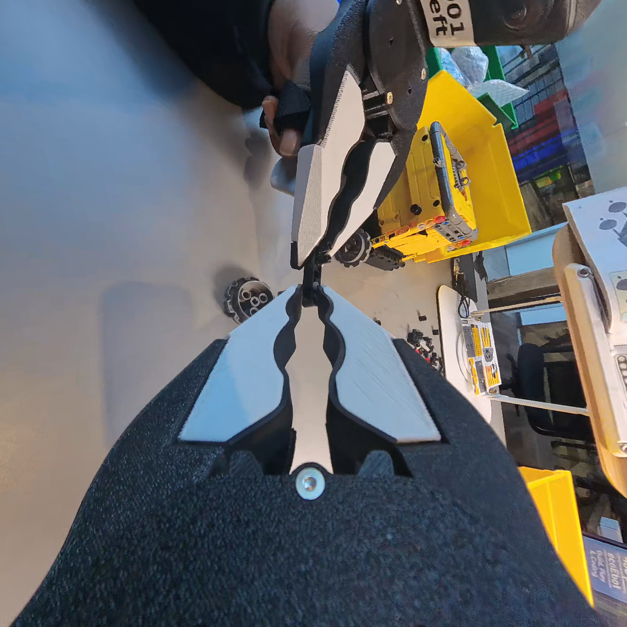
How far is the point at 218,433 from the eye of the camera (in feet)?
0.212

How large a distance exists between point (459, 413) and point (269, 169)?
0.248 meters

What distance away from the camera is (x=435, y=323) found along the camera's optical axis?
40.4cm

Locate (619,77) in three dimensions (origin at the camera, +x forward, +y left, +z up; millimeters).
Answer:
(3129, -3642, 2807)

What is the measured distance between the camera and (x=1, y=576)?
109mm

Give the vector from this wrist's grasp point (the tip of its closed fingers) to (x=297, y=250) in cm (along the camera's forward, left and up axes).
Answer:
(0.1, 0.9, 2.2)

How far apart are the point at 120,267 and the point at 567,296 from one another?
455mm

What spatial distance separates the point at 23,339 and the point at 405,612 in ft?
0.581

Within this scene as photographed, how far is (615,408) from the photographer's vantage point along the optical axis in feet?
0.916

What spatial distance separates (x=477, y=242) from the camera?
526mm

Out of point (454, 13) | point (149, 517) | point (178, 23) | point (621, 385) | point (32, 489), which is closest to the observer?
point (149, 517)

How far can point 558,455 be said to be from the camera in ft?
11.400

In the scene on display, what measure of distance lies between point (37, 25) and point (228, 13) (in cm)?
11.6

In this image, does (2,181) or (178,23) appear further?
(178,23)

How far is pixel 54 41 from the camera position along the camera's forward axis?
15.3 centimetres

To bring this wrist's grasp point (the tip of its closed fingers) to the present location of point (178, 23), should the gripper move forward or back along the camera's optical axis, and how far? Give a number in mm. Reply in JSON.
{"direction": "forward", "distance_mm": 40}

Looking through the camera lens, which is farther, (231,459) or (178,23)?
(178,23)

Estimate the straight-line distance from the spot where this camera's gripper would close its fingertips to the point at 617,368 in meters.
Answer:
0.370

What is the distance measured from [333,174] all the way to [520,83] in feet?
20.201

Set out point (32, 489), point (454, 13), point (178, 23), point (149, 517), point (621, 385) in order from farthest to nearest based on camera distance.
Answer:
point (621, 385)
point (178, 23)
point (454, 13)
point (32, 489)
point (149, 517)

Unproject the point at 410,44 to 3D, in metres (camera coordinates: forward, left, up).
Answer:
(0.155, -0.057, 0.158)

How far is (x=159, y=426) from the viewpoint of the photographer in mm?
66

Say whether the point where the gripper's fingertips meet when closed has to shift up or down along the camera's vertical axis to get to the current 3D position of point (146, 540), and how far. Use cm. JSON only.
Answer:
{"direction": "down", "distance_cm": 5.2}

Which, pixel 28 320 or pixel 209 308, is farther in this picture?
pixel 209 308

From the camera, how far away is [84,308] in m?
0.141

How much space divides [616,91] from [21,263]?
546.2 cm

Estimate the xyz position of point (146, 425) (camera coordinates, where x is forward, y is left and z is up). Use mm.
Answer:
(66, 42, -28)
